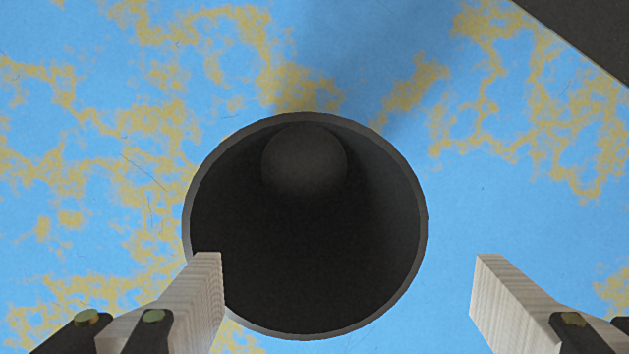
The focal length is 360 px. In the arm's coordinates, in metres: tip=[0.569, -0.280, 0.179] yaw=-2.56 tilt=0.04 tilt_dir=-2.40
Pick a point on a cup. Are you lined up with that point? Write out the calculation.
Cup: at (308, 224)
Going straight down, the gripper lands at: (324, 181)
Gap right in the picture ≈ -0.012 m
Gap up in the picture ≈ -0.021 m
Picture right, in the arm's axes = (cos(yaw), sin(yaw)) = (cos(-2.56), sin(-2.56)) = (-0.836, -0.549)
Picture up, in the arm's axes = (-sin(yaw), cos(yaw)) = (0.549, -0.836)
Move = gap right × picture right + gap up × picture up = -0.012 × (-0.836, -0.549) + (-0.021) × (0.549, -0.836) = (-0.001, 0.024) m
New position = tip + move = (0.569, -0.280) + (-0.001, 0.024) = (0.568, -0.256) m
Length of the move = √((-0.001)² + 0.024²) = 0.024 m
Lined up (within 0.02 m)? 0.024 ≥ 0.02, so no
